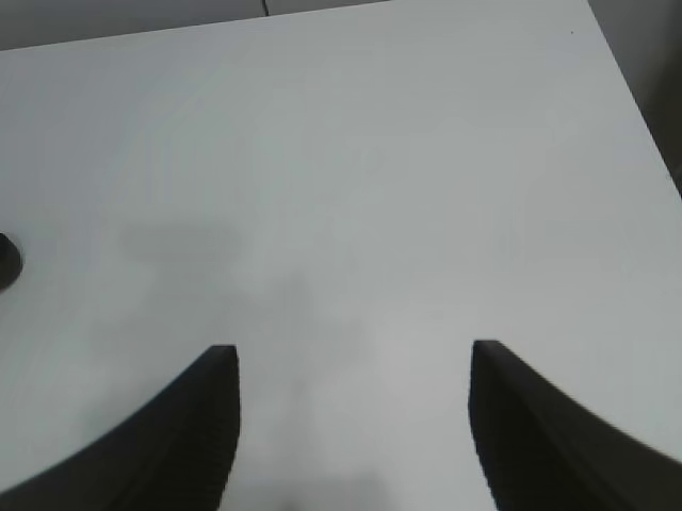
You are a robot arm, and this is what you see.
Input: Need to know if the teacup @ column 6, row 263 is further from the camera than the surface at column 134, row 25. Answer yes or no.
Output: No.
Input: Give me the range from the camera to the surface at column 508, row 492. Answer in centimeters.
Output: It's 9.7 cm away.
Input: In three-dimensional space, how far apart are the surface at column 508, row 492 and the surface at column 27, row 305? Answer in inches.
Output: approx 15.9 in
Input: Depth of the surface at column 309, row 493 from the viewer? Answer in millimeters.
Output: Depth: 312 mm.
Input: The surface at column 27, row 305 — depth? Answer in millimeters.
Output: About 401 mm from the camera.
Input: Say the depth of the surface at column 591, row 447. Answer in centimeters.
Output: It's 7.5 cm away.
